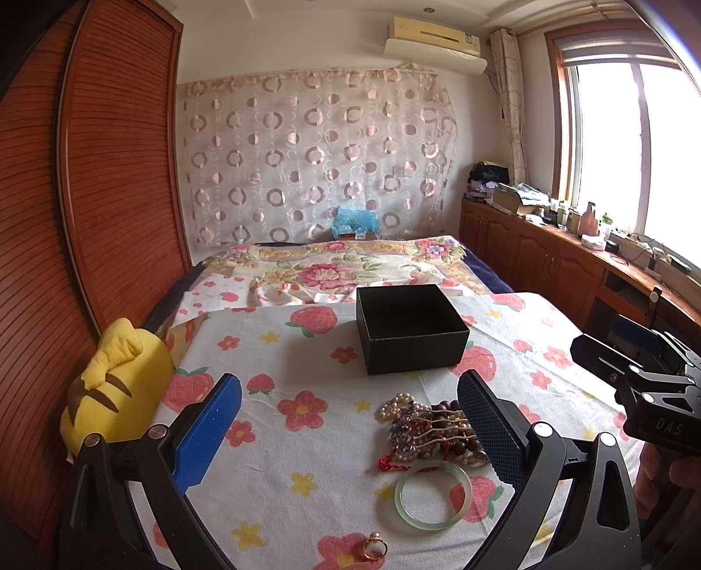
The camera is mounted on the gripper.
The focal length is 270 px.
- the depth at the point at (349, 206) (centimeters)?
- 212.5 cm
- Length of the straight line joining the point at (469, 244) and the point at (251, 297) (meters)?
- 1.905 m
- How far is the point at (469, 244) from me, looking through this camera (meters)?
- 2.178 m
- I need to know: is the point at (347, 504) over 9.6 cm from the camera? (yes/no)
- yes
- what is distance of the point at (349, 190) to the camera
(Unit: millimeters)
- 2068 mm
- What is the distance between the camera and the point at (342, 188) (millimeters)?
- 2052 mm
